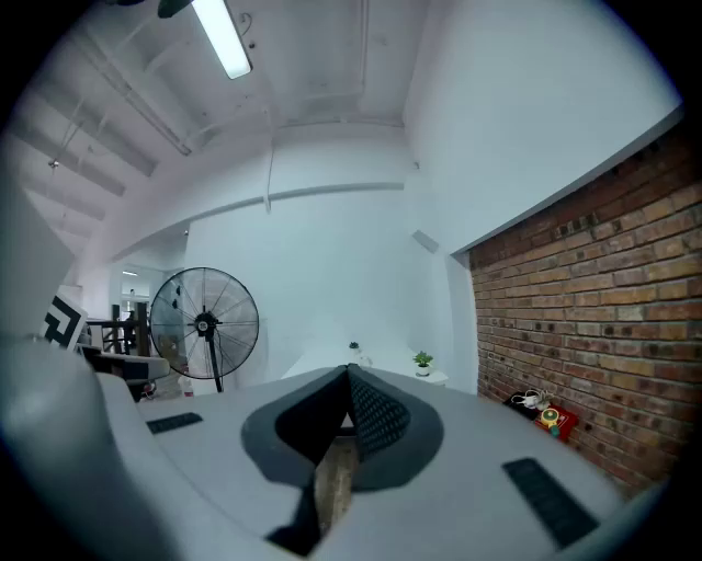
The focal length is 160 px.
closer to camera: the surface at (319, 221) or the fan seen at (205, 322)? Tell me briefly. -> the fan seen at (205, 322)
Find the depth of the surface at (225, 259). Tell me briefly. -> 1.24 m, roughly.
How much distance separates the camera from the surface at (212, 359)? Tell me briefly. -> Looks like 0.90 m.
